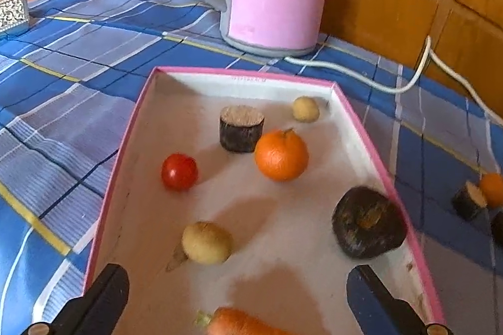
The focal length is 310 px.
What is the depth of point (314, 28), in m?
0.37
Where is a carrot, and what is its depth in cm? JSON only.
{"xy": [235, 330], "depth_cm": 12.9}
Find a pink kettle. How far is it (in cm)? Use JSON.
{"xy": [270, 1], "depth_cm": 32.9}
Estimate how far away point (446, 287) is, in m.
0.18
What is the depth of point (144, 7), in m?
0.51
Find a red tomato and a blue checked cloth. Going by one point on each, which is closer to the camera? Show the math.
Red tomato: at (179, 169), depth ≈ 19.6 cm
Blue checked cloth: at (13, 134), depth ≈ 23.2 cm
Compare the depths: 19.6 < 23.2
Closer to the camera: red tomato
